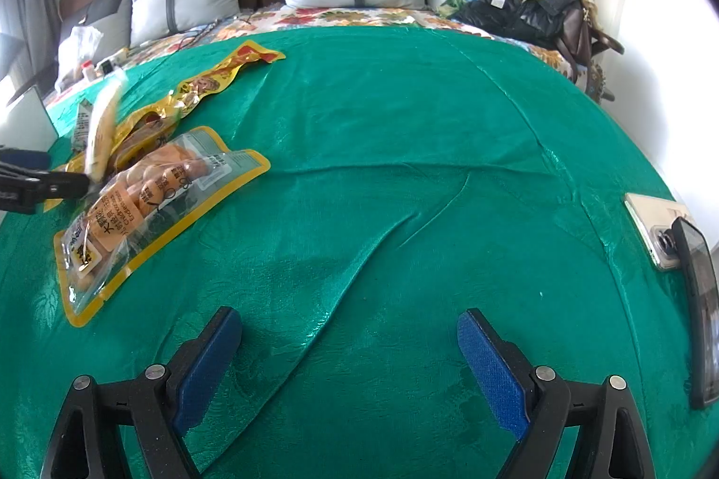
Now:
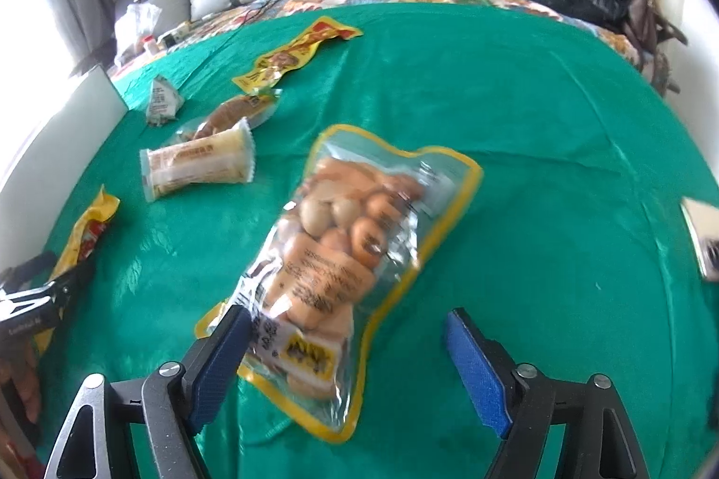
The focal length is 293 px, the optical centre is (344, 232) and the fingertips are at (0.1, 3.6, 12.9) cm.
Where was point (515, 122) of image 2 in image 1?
[437, 134]
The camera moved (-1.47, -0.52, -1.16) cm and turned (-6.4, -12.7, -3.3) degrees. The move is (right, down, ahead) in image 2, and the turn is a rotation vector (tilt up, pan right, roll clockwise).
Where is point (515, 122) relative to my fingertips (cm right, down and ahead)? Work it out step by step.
Match in image 1: (437, 134)
Lens distortion: too large to triangulate
Depth by eye: about 17.8 cm
Right of the camera: about 12.6 cm
Down from the camera: about -8.1 cm
From the fingertips = (right, down, depth) - fingertips = (12.6, -8.1, 17.8) - (0.1, 3.6, 12.9) = (12.5, -11.7, 4.9) cm
Between the fingers? no
